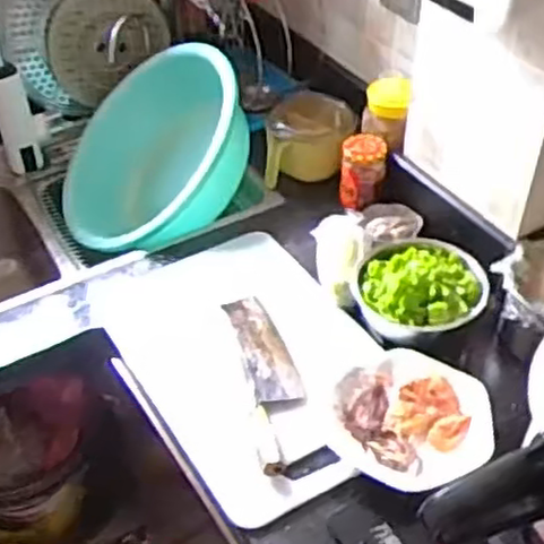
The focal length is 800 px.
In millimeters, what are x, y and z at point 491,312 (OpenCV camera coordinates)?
(304, 58, 1122)

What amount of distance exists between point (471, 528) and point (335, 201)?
29.49 inches

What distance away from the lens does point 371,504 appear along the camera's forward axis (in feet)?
2.928

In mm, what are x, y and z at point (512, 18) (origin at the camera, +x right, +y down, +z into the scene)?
(254, -267, 877)

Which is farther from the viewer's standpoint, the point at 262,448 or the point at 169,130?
the point at 169,130

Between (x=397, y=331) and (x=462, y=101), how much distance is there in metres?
0.319

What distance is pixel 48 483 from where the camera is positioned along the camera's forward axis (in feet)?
4.729

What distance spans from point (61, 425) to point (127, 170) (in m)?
0.473

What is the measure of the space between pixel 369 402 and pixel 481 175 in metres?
0.390

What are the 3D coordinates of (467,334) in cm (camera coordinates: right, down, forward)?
(27.1, 8.7, 111.8)

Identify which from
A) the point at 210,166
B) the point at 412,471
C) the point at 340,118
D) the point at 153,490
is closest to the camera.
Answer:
the point at 412,471

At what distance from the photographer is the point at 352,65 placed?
1.431 metres

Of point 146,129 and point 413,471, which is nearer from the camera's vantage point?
point 413,471

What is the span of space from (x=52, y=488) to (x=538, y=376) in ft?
3.315

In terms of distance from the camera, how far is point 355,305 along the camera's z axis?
109.4 cm

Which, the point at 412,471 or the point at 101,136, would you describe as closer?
the point at 412,471

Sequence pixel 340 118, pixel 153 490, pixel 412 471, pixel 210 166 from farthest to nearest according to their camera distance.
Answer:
1. pixel 153 490
2. pixel 340 118
3. pixel 210 166
4. pixel 412 471

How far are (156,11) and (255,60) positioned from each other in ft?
0.792

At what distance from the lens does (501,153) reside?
108.5 cm

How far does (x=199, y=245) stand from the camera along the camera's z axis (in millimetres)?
1258

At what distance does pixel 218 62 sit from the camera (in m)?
1.320

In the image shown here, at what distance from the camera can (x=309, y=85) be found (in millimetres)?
1420

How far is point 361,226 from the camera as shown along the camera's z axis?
1211 mm
